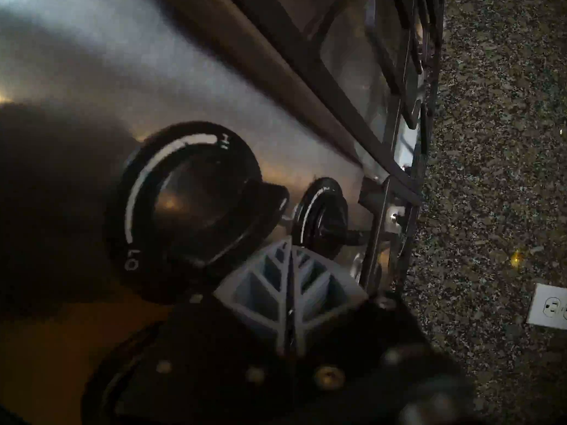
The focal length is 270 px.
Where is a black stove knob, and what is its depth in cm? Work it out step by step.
Pixel: (193, 207)
Endpoints: (116, 273), (250, 150)
Span in pixels = √((250 - 116)² + (273 - 150)²) = 182 px
True span ≈ 6.5 cm
Depth = focal length × true span / span in pixels = 270 × 6.5 / 182 = 9.6 cm
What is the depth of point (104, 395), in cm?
6.7
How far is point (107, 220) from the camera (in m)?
0.072
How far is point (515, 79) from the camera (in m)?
0.438
